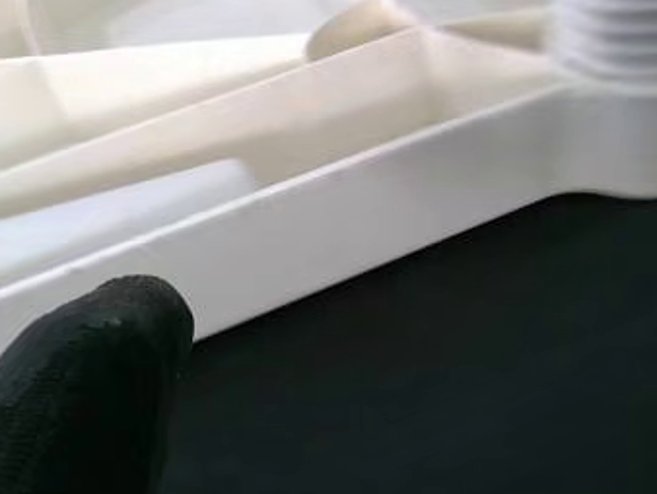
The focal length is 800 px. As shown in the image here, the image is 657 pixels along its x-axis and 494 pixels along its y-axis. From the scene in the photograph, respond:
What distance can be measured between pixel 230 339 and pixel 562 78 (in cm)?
11.0

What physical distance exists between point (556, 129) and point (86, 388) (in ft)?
0.517

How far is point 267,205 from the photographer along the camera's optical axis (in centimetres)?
18.2

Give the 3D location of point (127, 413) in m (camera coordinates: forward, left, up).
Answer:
(0.081, 0.020, -0.016)

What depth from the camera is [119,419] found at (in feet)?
0.259

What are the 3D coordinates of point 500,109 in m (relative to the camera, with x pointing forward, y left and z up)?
(0.194, -0.043, 0.034)

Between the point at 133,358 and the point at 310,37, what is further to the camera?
the point at 310,37

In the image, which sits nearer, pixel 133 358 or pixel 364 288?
pixel 133 358

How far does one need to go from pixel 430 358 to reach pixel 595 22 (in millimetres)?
93

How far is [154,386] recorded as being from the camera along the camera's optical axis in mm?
87

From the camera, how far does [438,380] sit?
0.189m

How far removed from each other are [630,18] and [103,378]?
0.518 ft

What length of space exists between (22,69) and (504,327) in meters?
0.155

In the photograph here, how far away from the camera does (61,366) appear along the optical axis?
0.246ft

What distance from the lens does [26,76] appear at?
0.759 ft

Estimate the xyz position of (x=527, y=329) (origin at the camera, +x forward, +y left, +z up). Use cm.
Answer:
(19.4, -4.9, -2.0)

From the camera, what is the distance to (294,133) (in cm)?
21.1

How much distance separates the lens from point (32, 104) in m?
0.233

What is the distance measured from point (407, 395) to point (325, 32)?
10.3cm

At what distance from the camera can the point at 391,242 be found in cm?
20.5
